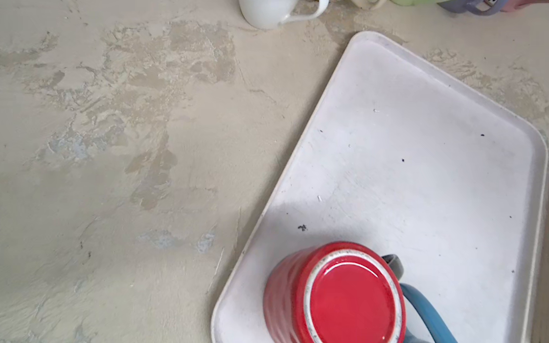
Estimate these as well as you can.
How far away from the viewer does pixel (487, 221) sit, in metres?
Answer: Approximately 0.37 metres
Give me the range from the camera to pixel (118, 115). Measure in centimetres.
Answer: Approximately 32 centimetres
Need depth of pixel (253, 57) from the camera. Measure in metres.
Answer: Approximately 0.38 metres
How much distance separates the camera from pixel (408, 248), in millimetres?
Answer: Approximately 342 millimetres
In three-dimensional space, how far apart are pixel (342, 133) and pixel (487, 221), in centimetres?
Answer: Approximately 18 centimetres
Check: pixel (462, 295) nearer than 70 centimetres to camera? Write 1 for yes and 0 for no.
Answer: 1
